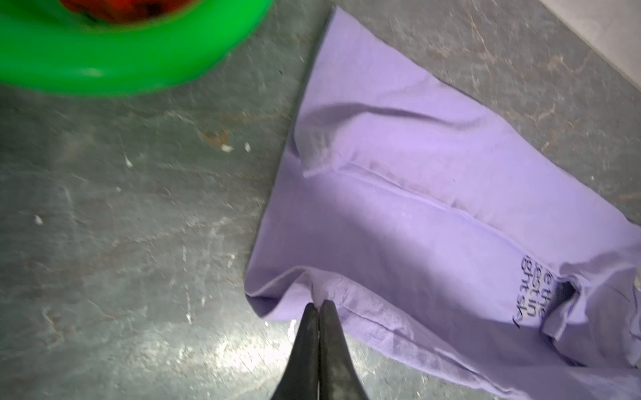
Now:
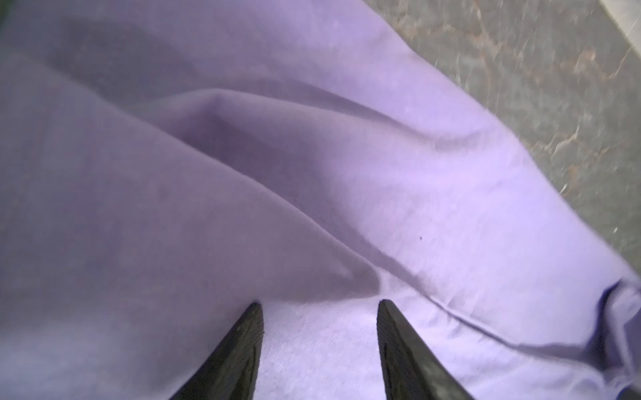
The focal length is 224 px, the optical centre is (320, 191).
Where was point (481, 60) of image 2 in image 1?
[485, 65]
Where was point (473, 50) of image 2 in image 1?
[480, 60]
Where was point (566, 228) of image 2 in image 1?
[549, 171]
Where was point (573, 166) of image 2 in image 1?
[552, 130]
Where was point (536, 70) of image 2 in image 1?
[520, 70]
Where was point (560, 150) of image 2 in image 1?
[541, 120]
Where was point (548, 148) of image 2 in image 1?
[533, 118]
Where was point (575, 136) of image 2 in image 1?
[552, 110]
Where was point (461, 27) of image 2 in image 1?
[472, 50]
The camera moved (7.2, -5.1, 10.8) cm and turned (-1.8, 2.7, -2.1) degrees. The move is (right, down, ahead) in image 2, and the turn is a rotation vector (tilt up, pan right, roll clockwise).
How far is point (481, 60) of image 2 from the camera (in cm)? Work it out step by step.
Match in image 1: (485, 65)
Lens distortion: small, but non-square pixels can throw off triangulation
Depth: about 14.1 cm
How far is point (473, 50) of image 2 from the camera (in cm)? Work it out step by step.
Match in image 1: (480, 60)
Lens distortion: small, but non-square pixels can throw off triangulation
Depth: about 13.7 cm
